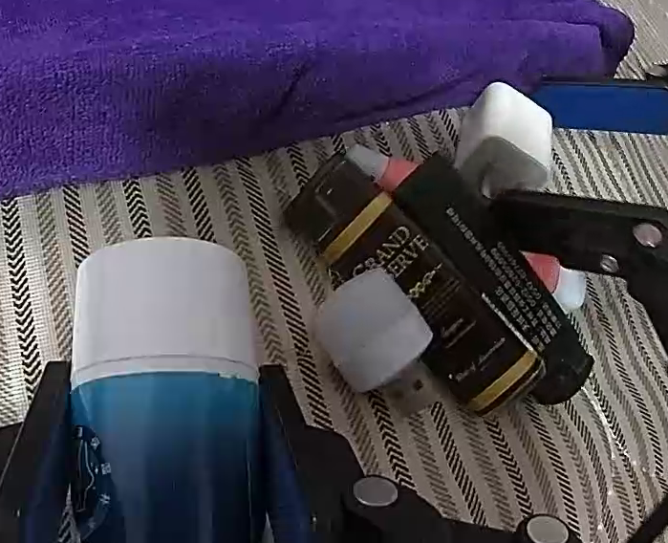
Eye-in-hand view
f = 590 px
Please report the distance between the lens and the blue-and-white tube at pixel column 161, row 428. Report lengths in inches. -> It's about 3.4 in away.
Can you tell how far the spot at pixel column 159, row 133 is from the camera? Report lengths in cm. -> I'd estimate 13.0 cm.
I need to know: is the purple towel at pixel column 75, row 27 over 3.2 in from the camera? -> yes
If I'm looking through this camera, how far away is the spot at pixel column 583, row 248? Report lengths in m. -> 0.148 m from the camera.
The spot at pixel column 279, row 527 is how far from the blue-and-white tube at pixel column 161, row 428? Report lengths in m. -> Estimated: 0.024 m.
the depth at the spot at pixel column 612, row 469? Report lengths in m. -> 0.164 m, roughly.
